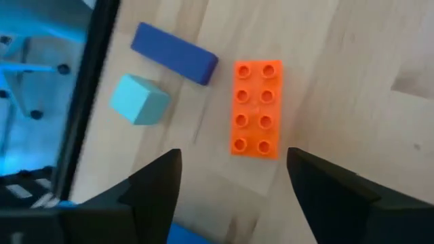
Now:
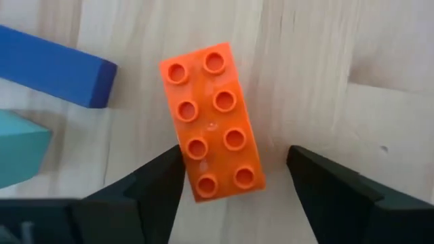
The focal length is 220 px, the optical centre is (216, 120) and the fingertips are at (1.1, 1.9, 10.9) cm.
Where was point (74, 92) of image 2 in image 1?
[189, 71]
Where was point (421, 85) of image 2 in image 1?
out of view
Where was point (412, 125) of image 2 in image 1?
out of view
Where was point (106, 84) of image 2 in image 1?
[209, 69]
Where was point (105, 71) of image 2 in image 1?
[210, 61]
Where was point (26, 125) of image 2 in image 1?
[159, 90]
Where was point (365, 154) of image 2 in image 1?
[397, 148]
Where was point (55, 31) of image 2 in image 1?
[185, 31]
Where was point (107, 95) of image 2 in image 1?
[209, 77]
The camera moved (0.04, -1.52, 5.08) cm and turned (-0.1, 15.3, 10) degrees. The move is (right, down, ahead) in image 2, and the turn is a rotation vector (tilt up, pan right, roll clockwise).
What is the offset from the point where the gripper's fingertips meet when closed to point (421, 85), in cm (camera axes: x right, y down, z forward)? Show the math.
Match in image 1: out of view, so can't triangulate
Depth ≈ 10.2 cm
Right of the camera ≈ 9.7 cm
Down from the camera ≈ -1.6 cm
From the fingertips = (right, down, depth) − fingertips = (9.7, -1.6, 10.2) − (1.1, 1.9, 10.9) = (8.6, -3.5, -0.7) cm
Between the fingers? no
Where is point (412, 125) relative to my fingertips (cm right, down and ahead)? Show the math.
Match in image 1: out of view, so can't triangulate
Depth ≈ 10.3 cm
Right of the camera = (x − centre x) × depth / focal length = (412 − 216) × 10.3 / 220 = 9.2 cm
Down from the camera = (y − centre y) × depth / focal length = (125 − 120) × 10.3 / 220 = 0.2 cm
From the fingertips = (right, down, depth) − fingertips = (9.2, 0.2, 10.3) − (1.1, 1.9, 10.9) = (8.1, -1.7, -0.6) cm
Between the fingers? no
